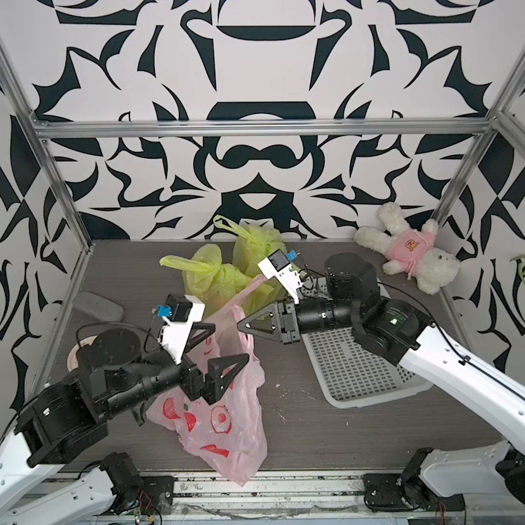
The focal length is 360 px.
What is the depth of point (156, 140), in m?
0.990
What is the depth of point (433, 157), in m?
1.035
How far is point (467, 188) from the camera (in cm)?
106.7
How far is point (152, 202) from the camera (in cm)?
114.0
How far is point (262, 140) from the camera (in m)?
0.996
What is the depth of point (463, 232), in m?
1.080
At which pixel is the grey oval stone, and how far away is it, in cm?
(108, 312), 100.8 cm
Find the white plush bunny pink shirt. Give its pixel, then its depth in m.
(415, 254), 1.089 m
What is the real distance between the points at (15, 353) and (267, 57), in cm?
94.1
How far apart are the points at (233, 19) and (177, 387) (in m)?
0.760
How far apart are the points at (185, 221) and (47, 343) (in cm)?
55.5
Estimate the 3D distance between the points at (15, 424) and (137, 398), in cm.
14.0
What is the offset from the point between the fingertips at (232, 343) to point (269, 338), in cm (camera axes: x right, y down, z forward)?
6.0, -0.8, 0.4
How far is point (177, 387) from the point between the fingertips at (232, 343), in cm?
11.7
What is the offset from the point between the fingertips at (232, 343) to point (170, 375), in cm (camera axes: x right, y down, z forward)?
-8.4, 2.8, -8.2
